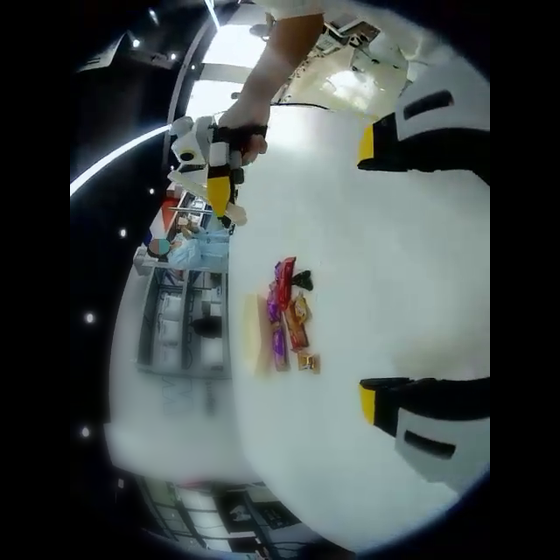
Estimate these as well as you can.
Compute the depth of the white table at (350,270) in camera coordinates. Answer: 18.3cm
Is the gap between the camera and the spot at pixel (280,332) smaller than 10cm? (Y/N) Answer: N
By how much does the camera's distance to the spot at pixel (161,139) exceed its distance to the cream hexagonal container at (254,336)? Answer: 253.5cm
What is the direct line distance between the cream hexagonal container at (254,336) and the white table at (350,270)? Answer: 38.6cm
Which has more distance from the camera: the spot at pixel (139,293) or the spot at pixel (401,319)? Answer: the spot at pixel (139,293)
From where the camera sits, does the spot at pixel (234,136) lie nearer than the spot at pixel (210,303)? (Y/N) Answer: Y
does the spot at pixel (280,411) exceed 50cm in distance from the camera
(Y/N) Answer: N
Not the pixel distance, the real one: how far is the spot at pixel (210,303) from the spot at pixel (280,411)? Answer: 264.2cm
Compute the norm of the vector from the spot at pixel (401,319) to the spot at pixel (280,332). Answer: 23.1cm
